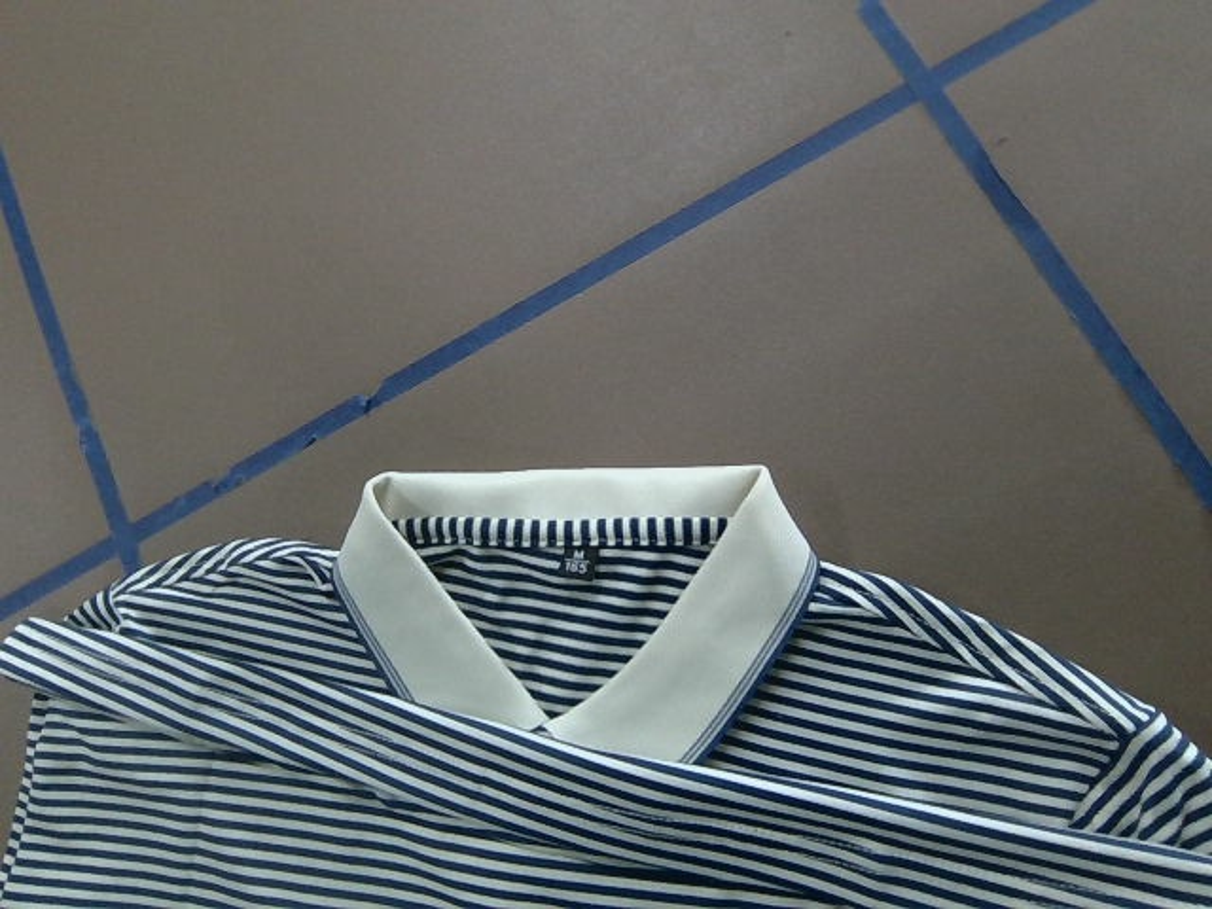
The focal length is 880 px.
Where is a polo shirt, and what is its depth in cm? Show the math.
Pixel: (553, 686)
Edge pixels: (31, 685), (1116, 687)
Span in the image = √((1116 − 31)² + (687 − 685)²) = 1085 px
True span ≈ 41.1 cm
Distance from the camera = focal length × true span / span in the image = 880 × 41.1 / 1085 = 33.3 cm
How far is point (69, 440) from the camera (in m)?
0.404
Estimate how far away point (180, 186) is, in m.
0.422
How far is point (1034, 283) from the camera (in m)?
0.332
